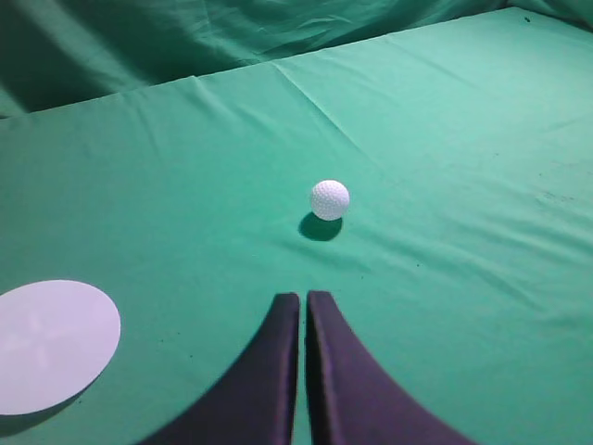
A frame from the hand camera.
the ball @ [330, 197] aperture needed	1.5in
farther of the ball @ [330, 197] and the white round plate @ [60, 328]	The ball
